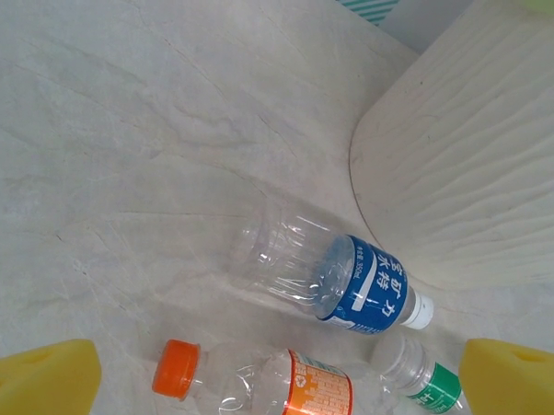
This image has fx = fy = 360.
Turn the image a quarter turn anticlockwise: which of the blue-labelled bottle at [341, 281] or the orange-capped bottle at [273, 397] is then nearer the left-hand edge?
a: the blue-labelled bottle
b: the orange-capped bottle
a
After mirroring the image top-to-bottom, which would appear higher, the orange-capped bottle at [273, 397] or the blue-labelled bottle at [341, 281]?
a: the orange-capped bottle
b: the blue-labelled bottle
a
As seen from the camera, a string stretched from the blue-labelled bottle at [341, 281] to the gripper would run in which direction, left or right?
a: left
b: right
a
